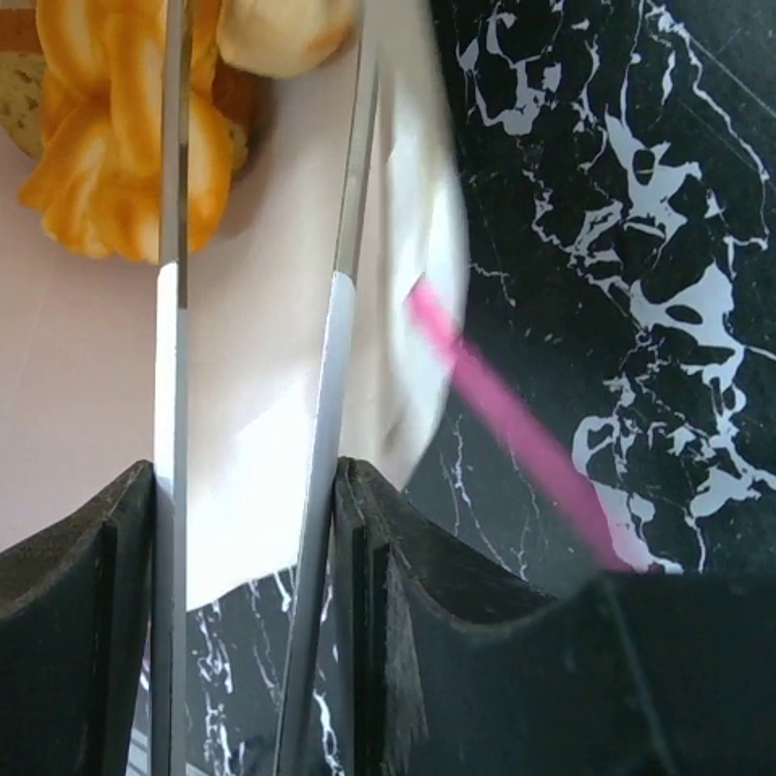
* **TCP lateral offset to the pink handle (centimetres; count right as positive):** 9.4
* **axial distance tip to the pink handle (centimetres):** 5.5
